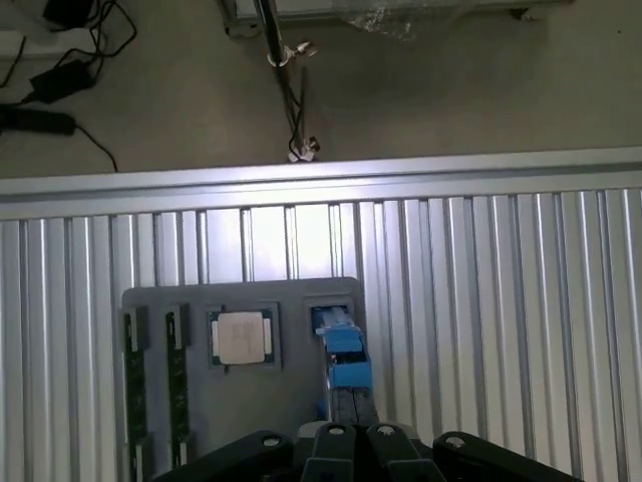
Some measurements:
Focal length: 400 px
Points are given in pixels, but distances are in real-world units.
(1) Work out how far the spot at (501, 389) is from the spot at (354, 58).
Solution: About 111.4 centimetres.
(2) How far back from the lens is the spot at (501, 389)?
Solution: About 34.1 centimetres.
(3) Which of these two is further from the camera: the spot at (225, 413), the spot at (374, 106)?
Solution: The spot at (374, 106).
